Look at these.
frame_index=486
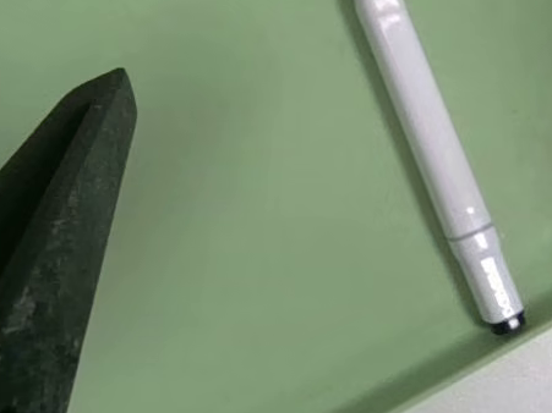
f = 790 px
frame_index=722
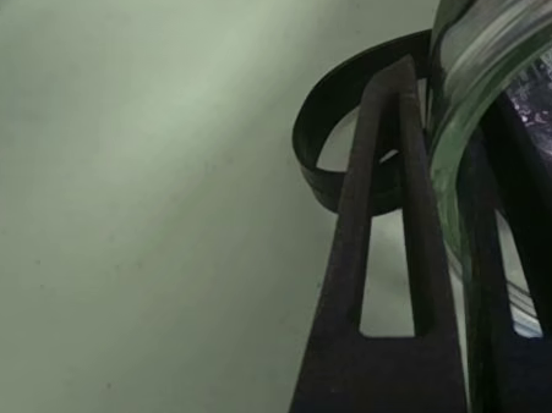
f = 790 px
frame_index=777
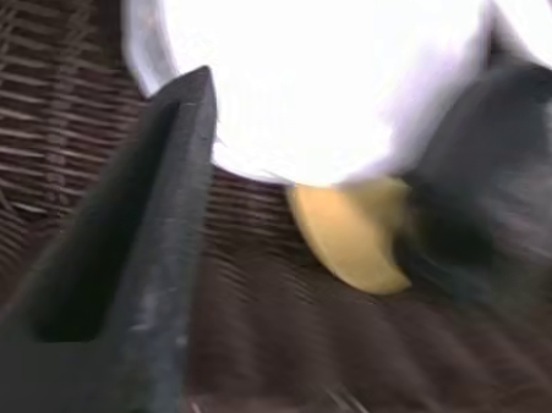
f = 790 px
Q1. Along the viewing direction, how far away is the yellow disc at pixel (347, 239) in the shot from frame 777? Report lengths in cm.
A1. 26.5 cm, roughly.

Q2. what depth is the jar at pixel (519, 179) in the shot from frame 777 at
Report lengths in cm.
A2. Estimated at 23.5 cm.

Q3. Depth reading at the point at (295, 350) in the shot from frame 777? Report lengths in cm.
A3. About 21.4 cm from the camera.

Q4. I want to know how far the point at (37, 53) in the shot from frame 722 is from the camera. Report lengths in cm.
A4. 16.6 cm from the camera.

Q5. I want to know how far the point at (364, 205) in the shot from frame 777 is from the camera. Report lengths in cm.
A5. 26.4 cm from the camera.

